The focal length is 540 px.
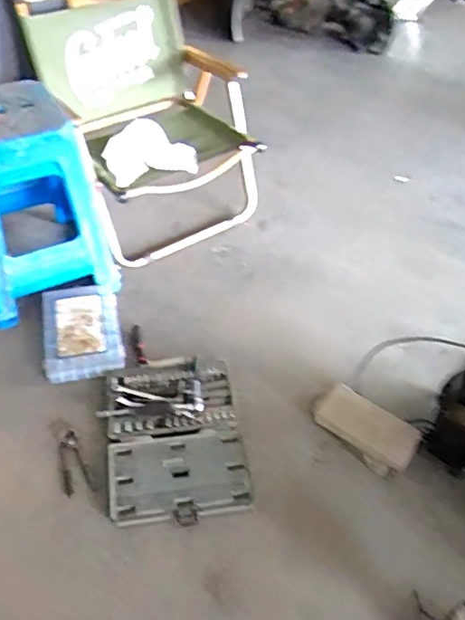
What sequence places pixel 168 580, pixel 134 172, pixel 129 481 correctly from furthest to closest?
pixel 134 172, pixel 129 481, pixel 168 580

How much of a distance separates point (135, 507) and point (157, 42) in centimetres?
138.5

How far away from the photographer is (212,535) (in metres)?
1.071

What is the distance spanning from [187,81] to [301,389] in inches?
45.00

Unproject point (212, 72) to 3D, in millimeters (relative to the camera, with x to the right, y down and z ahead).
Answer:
(-66, -761, 1724)

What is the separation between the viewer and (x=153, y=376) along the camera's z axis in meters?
1.301

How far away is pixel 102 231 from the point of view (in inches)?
58.51

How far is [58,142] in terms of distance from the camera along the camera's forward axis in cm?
120.3

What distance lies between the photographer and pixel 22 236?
173.3cm

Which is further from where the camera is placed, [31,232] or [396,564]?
[31,232]

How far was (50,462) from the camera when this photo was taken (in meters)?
1.160

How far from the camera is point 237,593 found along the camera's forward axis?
101.5 cm

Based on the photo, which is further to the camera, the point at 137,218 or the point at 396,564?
the point at 137,218

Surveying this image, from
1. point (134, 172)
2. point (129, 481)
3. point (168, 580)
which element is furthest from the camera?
point (134, 172)

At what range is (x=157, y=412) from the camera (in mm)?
1231

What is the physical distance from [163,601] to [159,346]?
62.4 cm

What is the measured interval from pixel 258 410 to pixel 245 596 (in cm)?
42.7

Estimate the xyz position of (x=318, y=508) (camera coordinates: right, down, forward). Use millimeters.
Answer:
(188, 433, 1194)

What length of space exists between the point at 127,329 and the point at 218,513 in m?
0.567

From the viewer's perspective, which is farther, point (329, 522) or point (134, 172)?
point (134, 172)

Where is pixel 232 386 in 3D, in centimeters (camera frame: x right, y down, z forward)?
(-0.2, 19.4, 136.3)

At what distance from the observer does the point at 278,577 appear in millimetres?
1042

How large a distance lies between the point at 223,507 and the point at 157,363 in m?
0.390
